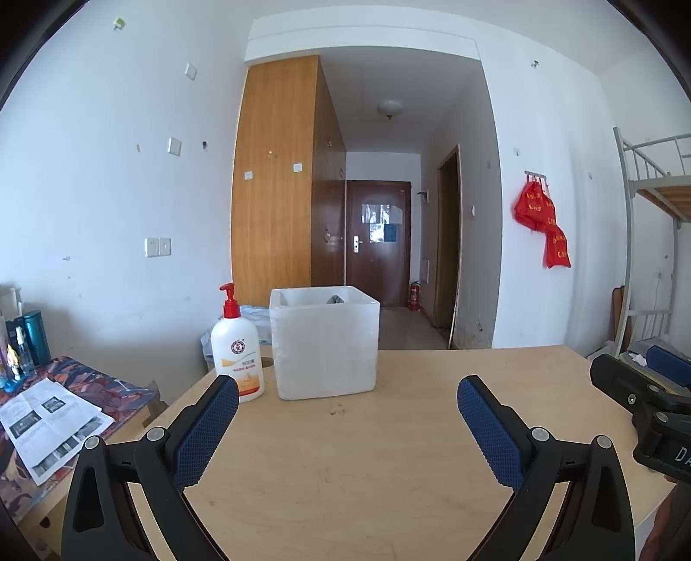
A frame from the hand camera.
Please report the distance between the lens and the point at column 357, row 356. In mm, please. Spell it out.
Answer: four hundred fourteen millimetres
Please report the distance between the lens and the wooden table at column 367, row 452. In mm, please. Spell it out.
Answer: two hundred ninety-four millimetres
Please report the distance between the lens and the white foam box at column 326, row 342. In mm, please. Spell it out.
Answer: four hundred three millimetres
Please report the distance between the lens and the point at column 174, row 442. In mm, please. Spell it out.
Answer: sixty millimetres
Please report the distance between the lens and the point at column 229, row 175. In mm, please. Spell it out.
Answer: one thousand five hundred sixty-two millimetres
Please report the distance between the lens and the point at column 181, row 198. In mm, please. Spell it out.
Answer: one thousand one hundred four millimetres
